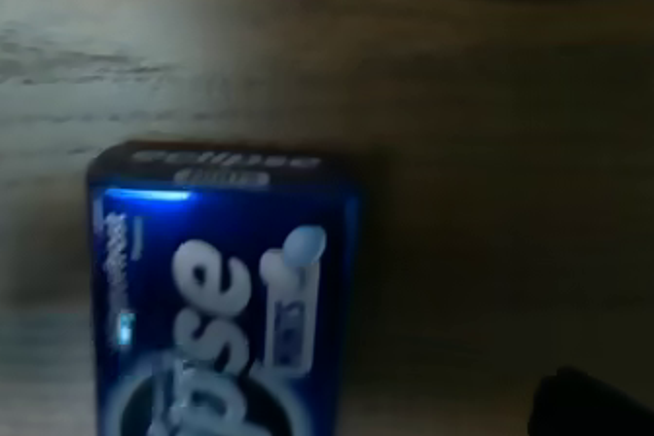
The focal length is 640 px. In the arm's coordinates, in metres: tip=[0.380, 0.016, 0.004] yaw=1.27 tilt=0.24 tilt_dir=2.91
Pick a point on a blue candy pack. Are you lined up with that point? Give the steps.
Blue candy pack: at (220, 310)
Going straight down, the gripper lands at: (243, 367)
Offset right in the image ≈ -0.004 m
Offset up in the image ≈ 0.011 m
Image right, in the arm's axes = (cos(yaw), sin(yaw)) = (cos(1.27), sin(1.27)) = (0.296, 0.955)
Image up, in the arm's axes = (-sin(yaw), cos(yaw)) = (-0.955, 0.296)
Move = offset right × image right + offset up × image up = -0.004 × (0.296, 0.955) + 0.011 × (-0.955, 0.296) = (-0.012, -0.001) m
Target = tip + move = (0.380, 0.016) + (-0.012, -0.001) = (0.368, 0.015) m
Distance to move = √((-0.012)² + (-0.001)²) = 0.012 m
Lined up (within 0.02 m)? 0.012 < 0.02, so yes
